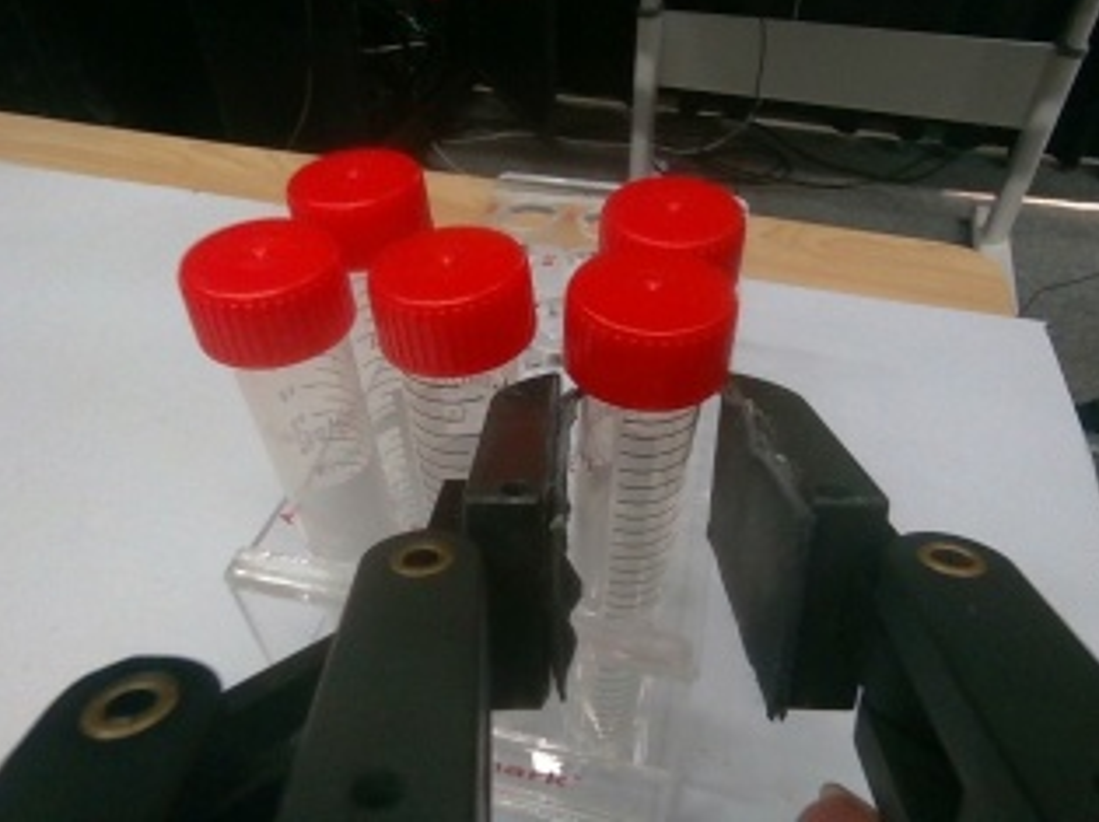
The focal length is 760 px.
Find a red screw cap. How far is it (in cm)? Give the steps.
Position in the image: (652, 306)
Opposite edges: (564, 324), (731, 342)
Span in pixels = √((731 - 564)² + (342 - 324)²) = 168 px
Actual span ≈ 1.7 cm
Distance = focal length × actual span / span in pixels = 760 × 1.7 / 168 = 7.7 cm
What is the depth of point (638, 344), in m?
0.073
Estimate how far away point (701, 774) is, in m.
0.166
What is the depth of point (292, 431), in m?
0.108
